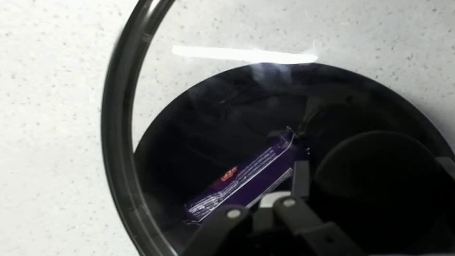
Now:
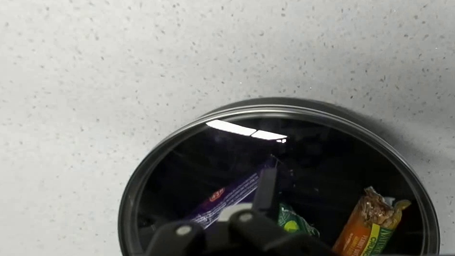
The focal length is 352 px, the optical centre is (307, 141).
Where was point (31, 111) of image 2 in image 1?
[49, 89]
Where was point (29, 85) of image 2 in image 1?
[50, 61]
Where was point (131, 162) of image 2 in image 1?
hidden
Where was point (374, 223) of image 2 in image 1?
hidden
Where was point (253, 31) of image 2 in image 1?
[276, 3]
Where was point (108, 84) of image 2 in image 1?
hidden
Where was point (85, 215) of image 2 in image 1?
[96, 203]
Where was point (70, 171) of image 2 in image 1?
[84, 155]
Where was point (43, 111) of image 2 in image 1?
[61, 89]
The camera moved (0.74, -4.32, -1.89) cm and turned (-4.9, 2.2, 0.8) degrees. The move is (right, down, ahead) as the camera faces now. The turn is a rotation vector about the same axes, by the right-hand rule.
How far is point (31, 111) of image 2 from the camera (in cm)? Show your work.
Same point in image 1: (49, 89)
Lens distortion: small
Without the rotation = (49, 89) rotated by (4.9, -2.2, -0.8) degrees = (22, 60)
Parallax in y = 60 - 111 = -51 px
Pixels from centre = 60 - 141 = -81 px
Depth = (focal length * move down - pixels from centre * move ahead) / parallax = (352 * (-4.32) - (-81) * (-1.89)) / (-51) = (-1520.64 - 153.09) / (-51) = -1673.73 / (-51) = 32.8 cm
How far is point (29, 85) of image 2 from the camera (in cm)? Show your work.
Same point in image 1: (50, 61)
Lens distortion: small
Without the rotation = (50, 61) rotated by (4.9, -2.2, -0.8) degrees = (21, 30)
Parallax in y = 30 - 85 = -55 px
Pixels from centre = 30 - 141 = -111 px
Depth = (focal length * move down - pixels from centre * move ahead) / parallax = (352 * (-4.32) - (-111) * (-1.89)) / (-55) = (-1520.64 - 209.79) / (-55) = -1730.43 / (-55) = 31.5 cm
